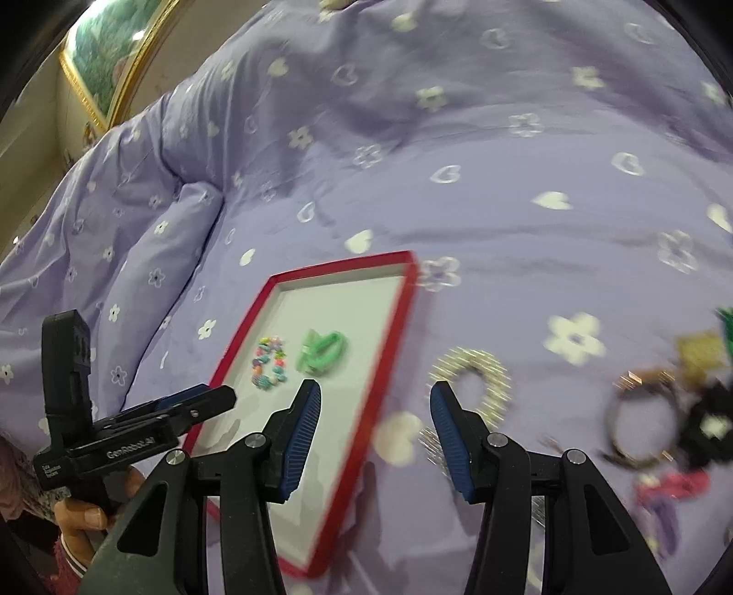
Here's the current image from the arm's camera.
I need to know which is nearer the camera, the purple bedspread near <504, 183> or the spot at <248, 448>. The spot at <248, 448>.
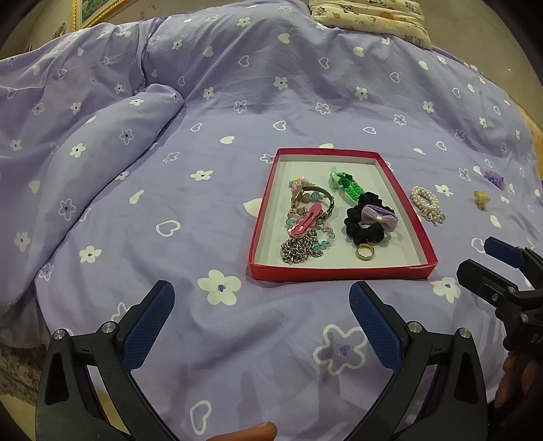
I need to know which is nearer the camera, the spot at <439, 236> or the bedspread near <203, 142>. The spot at <439, 236>.
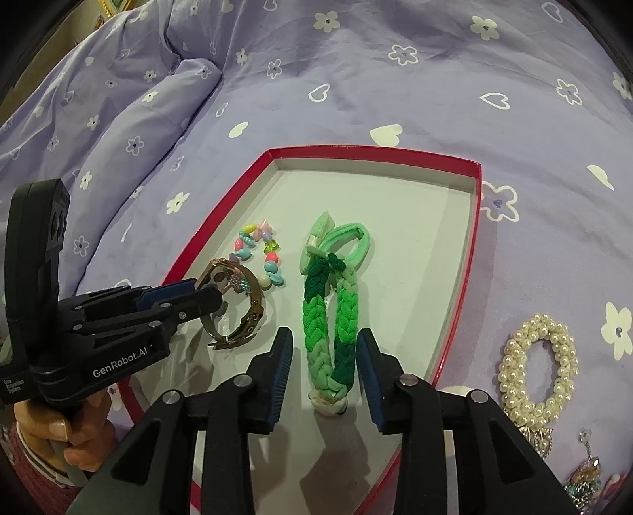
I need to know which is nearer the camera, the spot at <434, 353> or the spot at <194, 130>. The spot at <434, 353>.
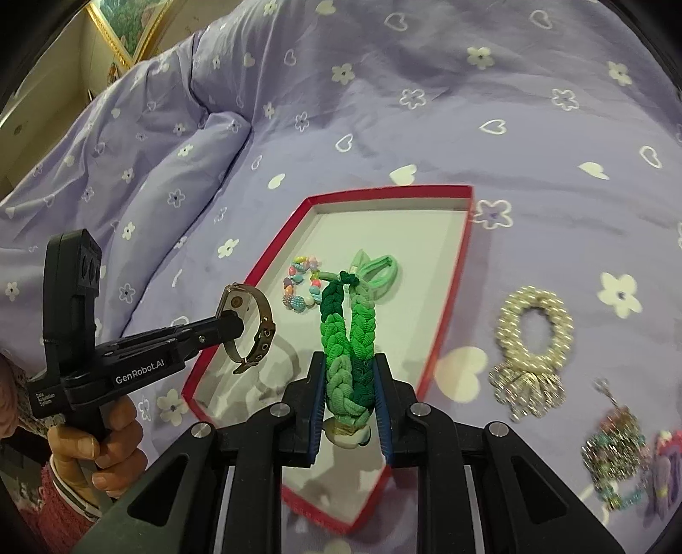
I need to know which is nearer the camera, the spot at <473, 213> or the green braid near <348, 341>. The green braid near <348, 341>.
